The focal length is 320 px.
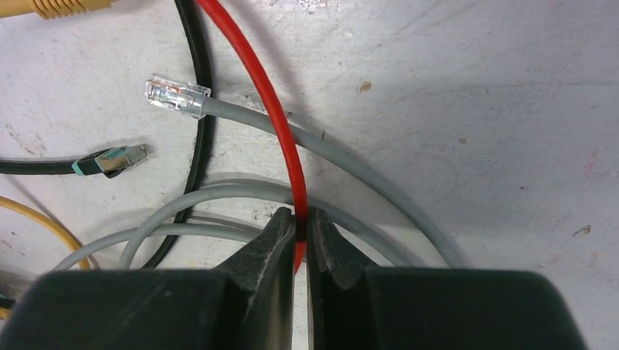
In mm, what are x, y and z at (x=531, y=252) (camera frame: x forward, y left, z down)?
(137, -98, 34)

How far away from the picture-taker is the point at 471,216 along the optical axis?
0.444ft

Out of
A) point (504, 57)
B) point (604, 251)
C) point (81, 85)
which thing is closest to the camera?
point (504, 57)

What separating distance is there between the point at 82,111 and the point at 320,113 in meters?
0.125

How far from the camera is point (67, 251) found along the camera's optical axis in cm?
23.0

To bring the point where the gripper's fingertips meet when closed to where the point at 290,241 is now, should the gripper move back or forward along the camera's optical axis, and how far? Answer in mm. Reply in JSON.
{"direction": "back", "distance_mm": 41}

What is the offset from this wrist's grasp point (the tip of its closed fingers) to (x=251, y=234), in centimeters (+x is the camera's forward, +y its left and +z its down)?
(2.2, 2.7, 1.4)

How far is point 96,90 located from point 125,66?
0.078ft

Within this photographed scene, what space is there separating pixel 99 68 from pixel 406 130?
0.140 m

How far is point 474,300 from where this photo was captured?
0.102 feet

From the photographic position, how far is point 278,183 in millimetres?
152

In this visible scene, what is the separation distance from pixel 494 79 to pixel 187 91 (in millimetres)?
116

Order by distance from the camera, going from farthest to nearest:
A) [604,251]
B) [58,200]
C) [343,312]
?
[58,200] → [604,251] → [343,312]

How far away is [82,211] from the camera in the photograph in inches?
7.96

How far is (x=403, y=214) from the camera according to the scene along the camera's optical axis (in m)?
0.143

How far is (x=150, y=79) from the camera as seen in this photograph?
0.140 m

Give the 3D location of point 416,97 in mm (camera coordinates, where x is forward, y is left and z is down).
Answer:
(117, -40, -28)

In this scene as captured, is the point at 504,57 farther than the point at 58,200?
No

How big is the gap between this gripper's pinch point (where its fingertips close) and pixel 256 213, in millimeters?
28

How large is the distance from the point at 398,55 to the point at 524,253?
0.337ft

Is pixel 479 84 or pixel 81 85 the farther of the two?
pixel 81 85

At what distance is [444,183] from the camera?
0.131m

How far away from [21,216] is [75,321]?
265mm

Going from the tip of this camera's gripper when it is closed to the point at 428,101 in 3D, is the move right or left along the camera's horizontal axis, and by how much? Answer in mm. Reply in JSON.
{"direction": "right", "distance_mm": 48}

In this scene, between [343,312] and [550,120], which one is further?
[550,120]

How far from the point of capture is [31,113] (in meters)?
0.169

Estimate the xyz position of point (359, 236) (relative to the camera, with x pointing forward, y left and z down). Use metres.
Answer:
(0.153, -0.025, 0.030)
